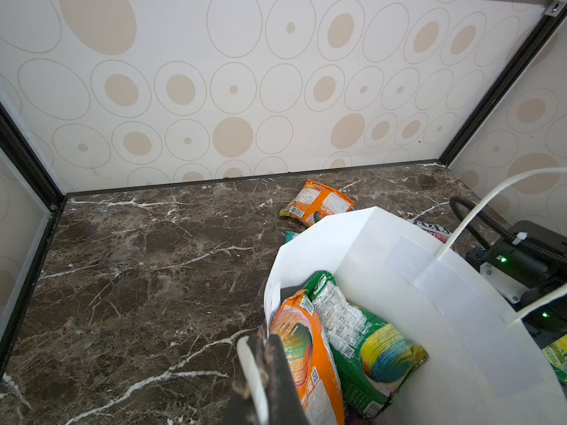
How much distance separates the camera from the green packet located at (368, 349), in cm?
Depth: 28.4 centimetres.

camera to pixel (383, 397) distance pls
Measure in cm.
27.6 centimetres.

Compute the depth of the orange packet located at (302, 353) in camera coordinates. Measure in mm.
The orange packet located at (302, 353) sits about 228 millimetres away.

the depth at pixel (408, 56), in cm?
About 60.2 centimetres.

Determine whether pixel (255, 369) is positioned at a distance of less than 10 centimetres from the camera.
yes

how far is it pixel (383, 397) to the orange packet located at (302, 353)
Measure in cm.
Estimated: 12.5 centimetres.

